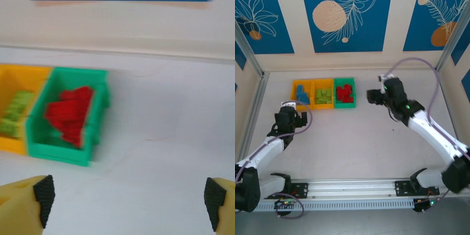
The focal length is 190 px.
Prompt: Where does the green bin at (x=59, y=152) sit laterally compared with the fingertips? Use mm. Number only. Count right as positive.
Response: -122

Prompt: How far forward must the end effector still travel before its fingertips come level with the green bin at (x=59, y=152)? Use mm. Number only.
Response: 204

